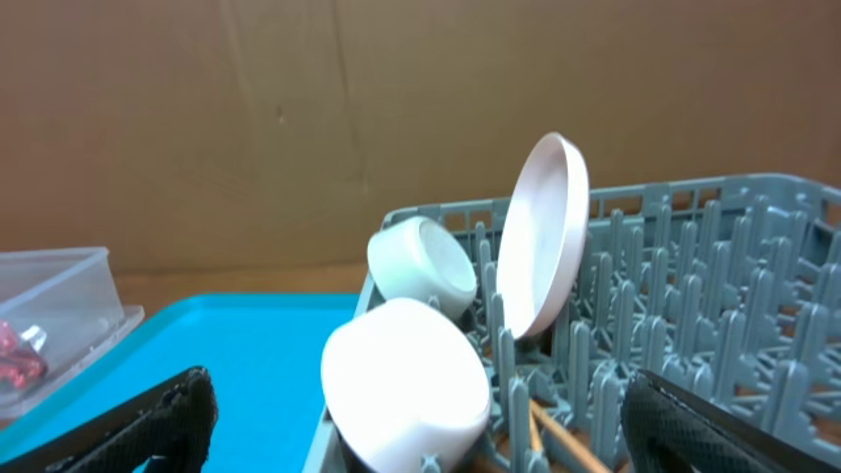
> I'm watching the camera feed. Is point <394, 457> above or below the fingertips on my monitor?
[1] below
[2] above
1
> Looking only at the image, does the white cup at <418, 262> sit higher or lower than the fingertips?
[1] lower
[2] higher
2
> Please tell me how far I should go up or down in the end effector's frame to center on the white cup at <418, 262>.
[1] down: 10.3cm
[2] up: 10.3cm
1
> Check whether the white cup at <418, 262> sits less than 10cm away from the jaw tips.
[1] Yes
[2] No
2
